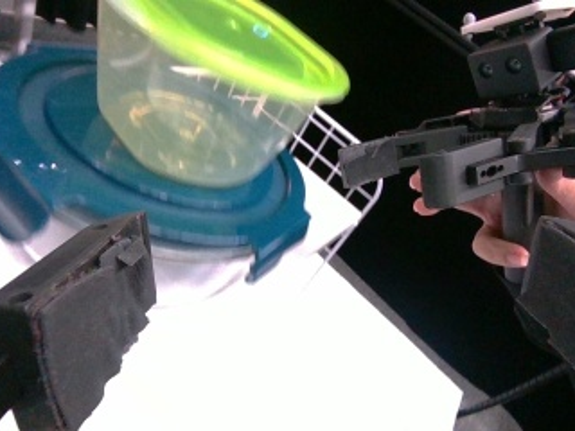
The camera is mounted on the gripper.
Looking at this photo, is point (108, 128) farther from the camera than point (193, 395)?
no

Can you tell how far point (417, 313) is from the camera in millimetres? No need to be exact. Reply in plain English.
Close to 1331 mm.

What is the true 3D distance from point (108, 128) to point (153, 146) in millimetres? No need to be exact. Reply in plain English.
Best guess: 30 mm.

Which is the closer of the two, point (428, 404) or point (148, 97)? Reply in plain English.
The closer one is point (148, 97).

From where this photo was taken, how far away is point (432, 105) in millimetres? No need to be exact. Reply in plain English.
It's roughly 1103 mm from the lens.

